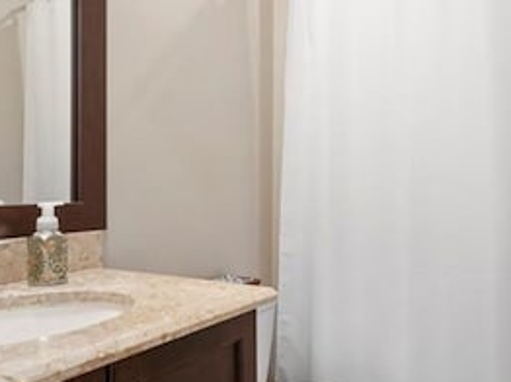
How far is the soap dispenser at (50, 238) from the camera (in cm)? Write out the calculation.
Edge pixels: (47, 202), (47, 286)
Actual size ≈ 18.2 cm
Size in the image = 286 − 202 = 84 px
Focal length ≈ 530 px
Distance from the camera = focal length × actual size / size in the image = 530 × 18.2 / 84 = 114.8 cm
